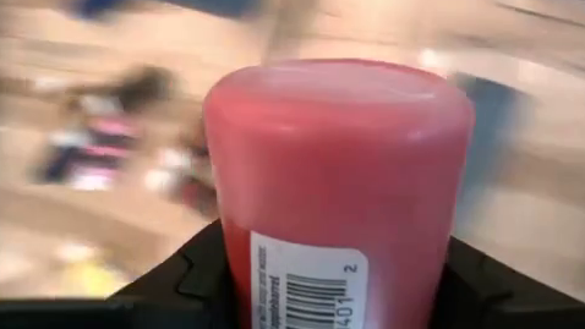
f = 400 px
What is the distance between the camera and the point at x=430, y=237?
about 2.5 inches

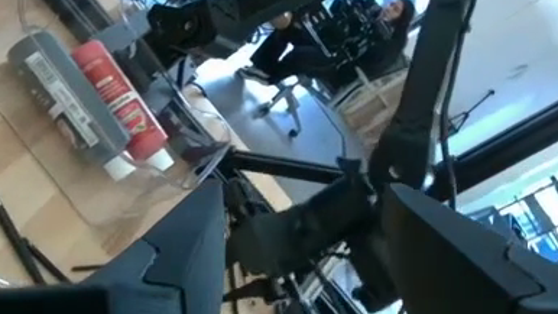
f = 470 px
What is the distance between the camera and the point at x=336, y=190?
about 19.2 inches

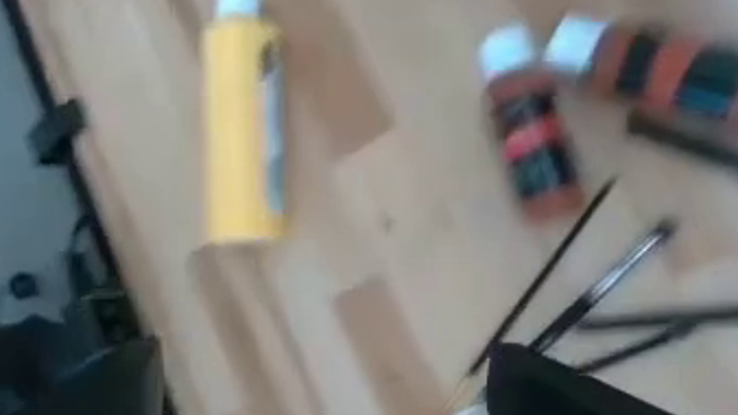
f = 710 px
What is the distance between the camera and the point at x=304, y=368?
about 17.8 inches

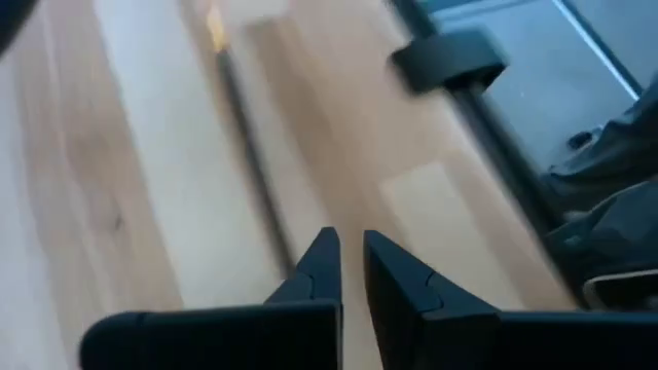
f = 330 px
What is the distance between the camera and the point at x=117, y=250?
about 4.8 inches

